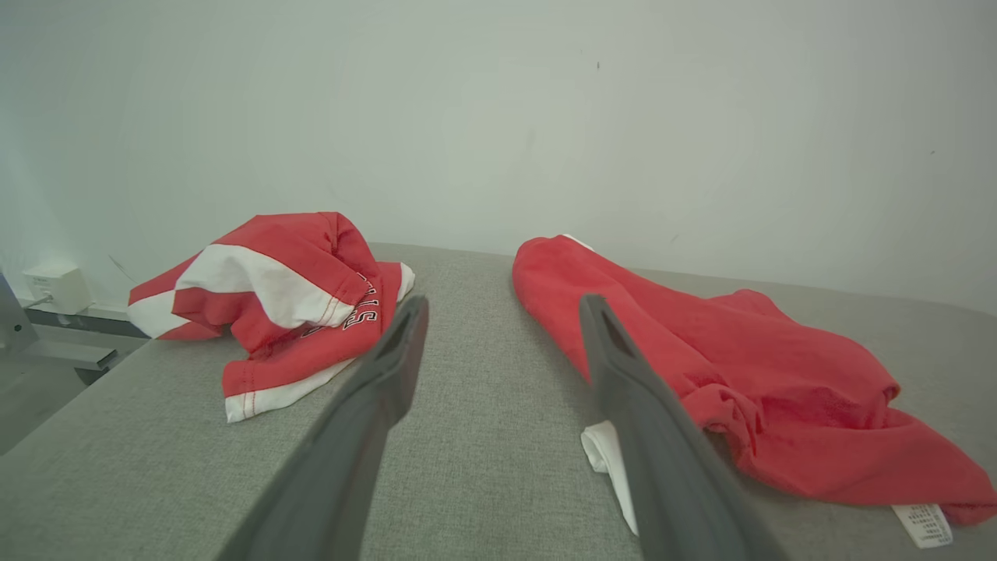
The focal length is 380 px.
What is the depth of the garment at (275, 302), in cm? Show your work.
Real size ≈ 12.9 cm
Edges: (231, 232), (325, 381)
Apparent size = √((325 - 231)² + (381 - 232)²) = 176 px
Distance = focal length · real size / apparent size = 380 · 12.9 / 176 = 27.9 cm
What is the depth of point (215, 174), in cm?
62.6
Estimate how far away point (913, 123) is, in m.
0.546
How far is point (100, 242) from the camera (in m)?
0.689
